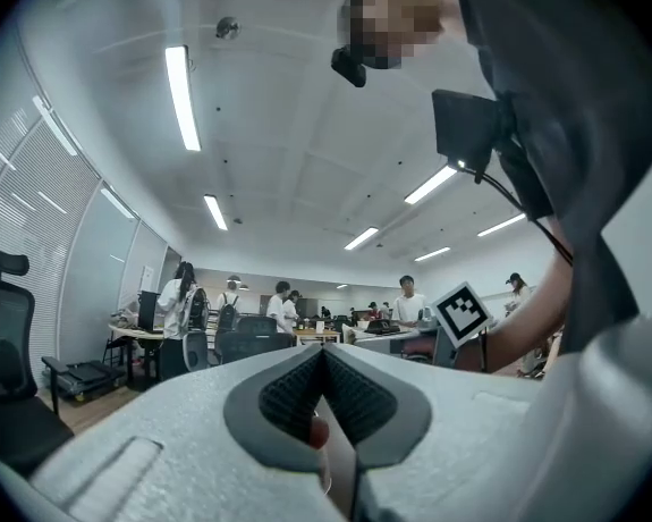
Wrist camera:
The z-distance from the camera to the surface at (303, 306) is 5.98 metres.
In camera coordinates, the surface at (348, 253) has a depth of 6.03 metres.
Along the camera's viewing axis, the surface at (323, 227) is 5.19 metres out.
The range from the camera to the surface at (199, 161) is 2.53 metres.
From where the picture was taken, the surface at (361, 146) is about 2.63 metres away.
